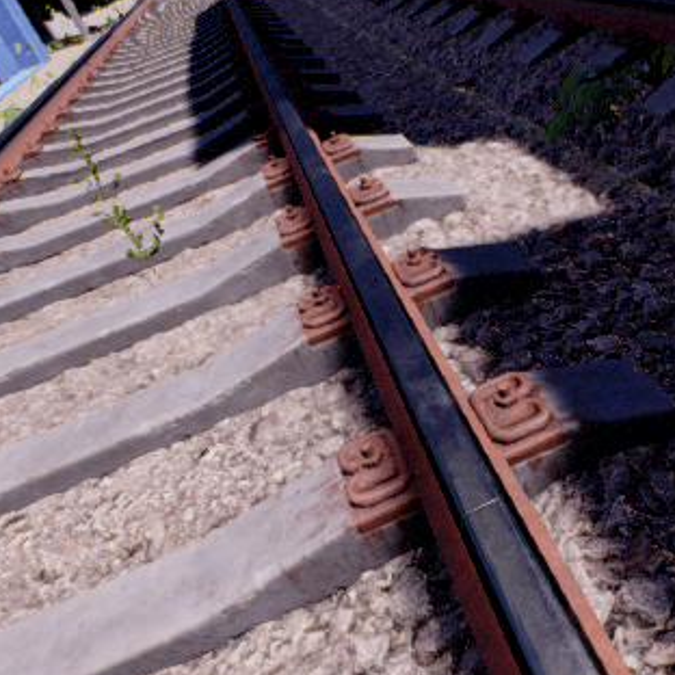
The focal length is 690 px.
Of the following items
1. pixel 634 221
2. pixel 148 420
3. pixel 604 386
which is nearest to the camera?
pixel 604 386

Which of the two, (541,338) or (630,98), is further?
(630,98)

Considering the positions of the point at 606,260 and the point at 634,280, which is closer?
the point at 634,280

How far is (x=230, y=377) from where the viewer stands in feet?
6.80

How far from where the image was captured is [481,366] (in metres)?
1.79

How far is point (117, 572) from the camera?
5.72 feet

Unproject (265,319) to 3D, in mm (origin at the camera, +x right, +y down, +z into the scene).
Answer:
(-233, -58, 2557)

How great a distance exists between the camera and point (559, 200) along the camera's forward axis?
2635 millimetres

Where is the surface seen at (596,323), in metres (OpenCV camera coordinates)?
(0.70, -0.04, 1.79)

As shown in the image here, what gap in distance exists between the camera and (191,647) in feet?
4.58

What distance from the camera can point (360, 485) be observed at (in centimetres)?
136

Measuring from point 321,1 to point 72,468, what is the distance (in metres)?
10.3

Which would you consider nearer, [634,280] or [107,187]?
[634,280]

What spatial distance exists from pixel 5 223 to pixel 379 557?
4.16 m

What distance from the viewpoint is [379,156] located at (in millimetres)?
3353

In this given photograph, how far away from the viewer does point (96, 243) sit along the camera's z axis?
4.08 meters

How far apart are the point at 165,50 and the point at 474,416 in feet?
32.6

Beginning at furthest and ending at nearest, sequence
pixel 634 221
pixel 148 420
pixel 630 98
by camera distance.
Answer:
1. pixel 630 98
2. pixel 634 221
3. pixel 148 420

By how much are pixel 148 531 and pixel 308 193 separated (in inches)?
63.5

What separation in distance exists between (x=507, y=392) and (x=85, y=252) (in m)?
3.16

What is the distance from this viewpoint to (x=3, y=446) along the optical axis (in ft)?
8.12

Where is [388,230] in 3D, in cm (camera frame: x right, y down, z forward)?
(21, -41, 271)

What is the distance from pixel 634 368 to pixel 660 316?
1.28ft
